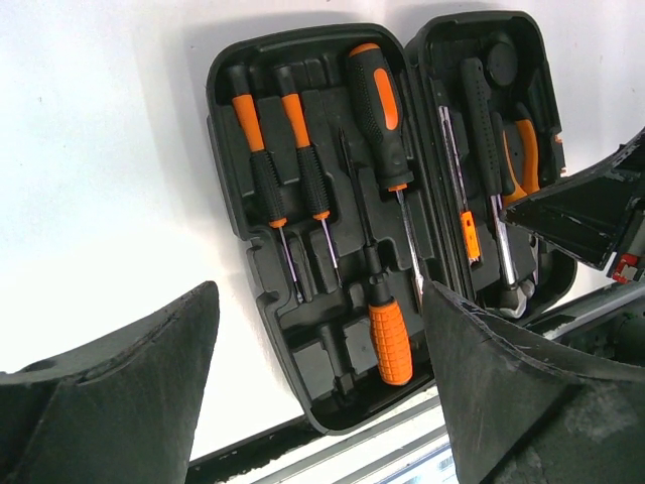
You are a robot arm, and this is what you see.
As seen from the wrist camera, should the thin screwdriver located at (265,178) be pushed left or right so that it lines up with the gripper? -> right
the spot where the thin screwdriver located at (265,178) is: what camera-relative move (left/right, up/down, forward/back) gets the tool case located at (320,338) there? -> left by 32 millimetres; up by 101 millimetres; back by 30 millimetres
